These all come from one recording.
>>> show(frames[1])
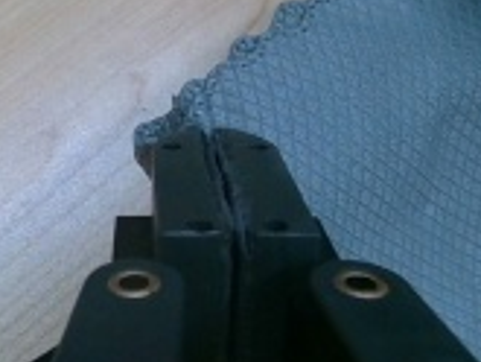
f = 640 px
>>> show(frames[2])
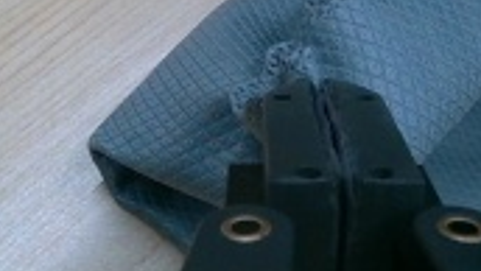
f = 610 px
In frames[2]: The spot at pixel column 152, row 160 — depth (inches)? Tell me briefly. 5 in.
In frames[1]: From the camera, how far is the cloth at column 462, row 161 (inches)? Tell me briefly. 6 in from the camera.
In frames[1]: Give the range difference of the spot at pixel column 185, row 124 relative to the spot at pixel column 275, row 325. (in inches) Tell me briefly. 1 in behind.
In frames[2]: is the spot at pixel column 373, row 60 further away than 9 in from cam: no
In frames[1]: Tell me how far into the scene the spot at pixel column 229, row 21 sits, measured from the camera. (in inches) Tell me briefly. Close to 8 in.
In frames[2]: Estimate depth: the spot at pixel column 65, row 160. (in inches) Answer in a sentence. Its depth is about 7 in.
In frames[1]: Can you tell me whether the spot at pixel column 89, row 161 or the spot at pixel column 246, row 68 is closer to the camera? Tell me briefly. Going with the spot at pixel column 246, row 68.
